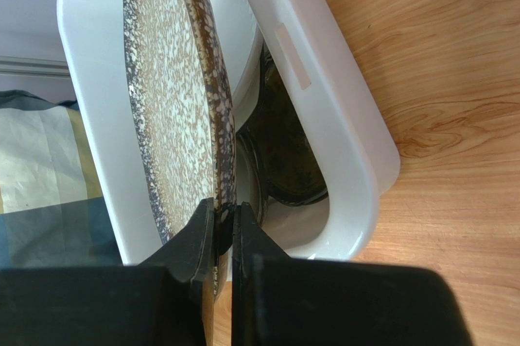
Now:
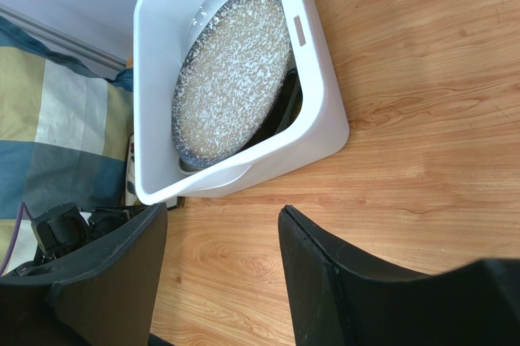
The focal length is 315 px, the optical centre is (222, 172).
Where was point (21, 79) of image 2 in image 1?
out of view
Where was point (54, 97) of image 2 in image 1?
[7, 153]
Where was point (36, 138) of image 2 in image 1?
[4, 208]
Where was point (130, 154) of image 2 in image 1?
hidden
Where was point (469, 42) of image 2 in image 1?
out of view
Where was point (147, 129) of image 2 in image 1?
[118, 189]
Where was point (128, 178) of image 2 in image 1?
hidden
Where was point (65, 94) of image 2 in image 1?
[20, 144]
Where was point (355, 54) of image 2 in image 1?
[382, 31]
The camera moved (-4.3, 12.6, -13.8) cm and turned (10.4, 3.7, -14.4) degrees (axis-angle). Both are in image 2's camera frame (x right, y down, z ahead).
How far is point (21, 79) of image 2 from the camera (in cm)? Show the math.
Same point in image 1: out of view, so can't triangulate
Depth ≈ 64.3 cm
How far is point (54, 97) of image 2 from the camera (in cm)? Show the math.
Same point in image 1: (7, 153)
Lens distortion: small
Corrected for the turn = (7, 153) rotated by (-10.4, -3.7, 14.4) degrees = (-17, 153)
Disparity in x = -17 - 54 = -71 px
Pixels from centre = -17 - 222 = -239 px
Depth = (focal length × move right - pixels from centre × move ahead) / disparity = (315 × (-4.3) - (-239) × (-13.8)) / (-71) = (-1354.5 - 3298.2) / (-71) = -4652.7 / (-71) = 65.5 cm
